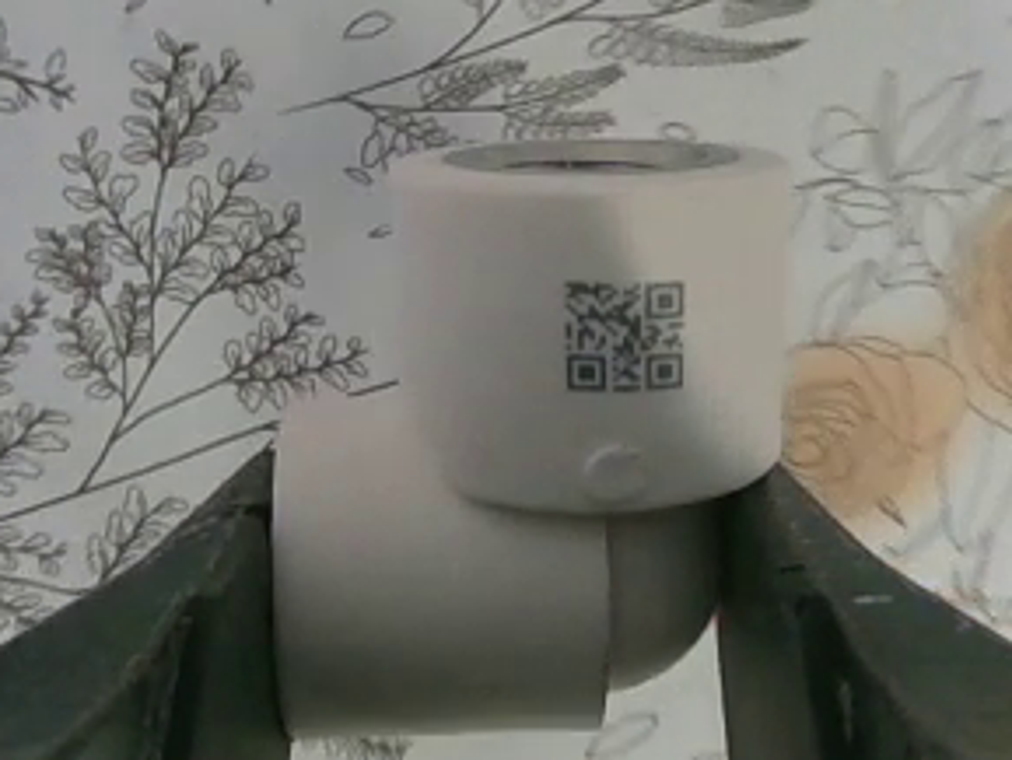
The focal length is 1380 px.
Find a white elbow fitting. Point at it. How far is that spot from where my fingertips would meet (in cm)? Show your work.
Where the fingertips would meet: pixel (517, 493), depth ≈ 14.9 cm
White elbow fitting: pixel (495, 527), depth ≈ 12.2 cm
Forward = object depth − fingertip depth = 12.2 − 14.9 = -2.7 cm
Right of the fingertips ≈ -0.2 cm
Down from the fingertips ≈ -0.1 cm
Straight-line distance = √(forward² + right² + down²) = √((-2.7)² + (-0.2)² + (-0.1)²) = 2.7 cm
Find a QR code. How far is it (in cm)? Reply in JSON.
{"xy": [621, 334], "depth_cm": 11.5}
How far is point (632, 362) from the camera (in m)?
0.116
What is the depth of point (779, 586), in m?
0.106
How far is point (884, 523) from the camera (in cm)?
20.1
